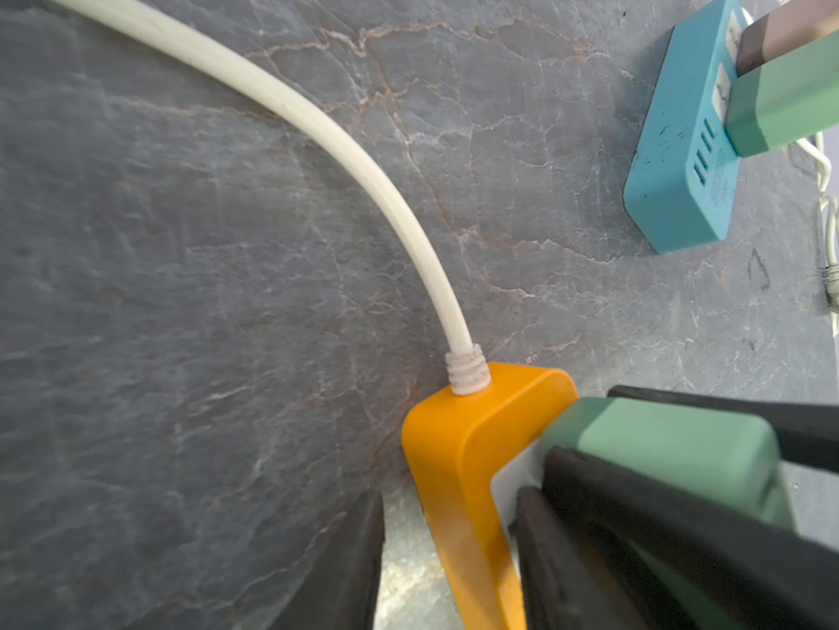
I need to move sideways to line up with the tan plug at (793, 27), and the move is 19.3 centimetres to the right.
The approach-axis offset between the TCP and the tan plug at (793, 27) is 17.2 centimetres.
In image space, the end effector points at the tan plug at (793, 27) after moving up.
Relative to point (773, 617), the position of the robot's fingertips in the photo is higher.
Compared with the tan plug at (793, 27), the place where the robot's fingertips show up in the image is lower.
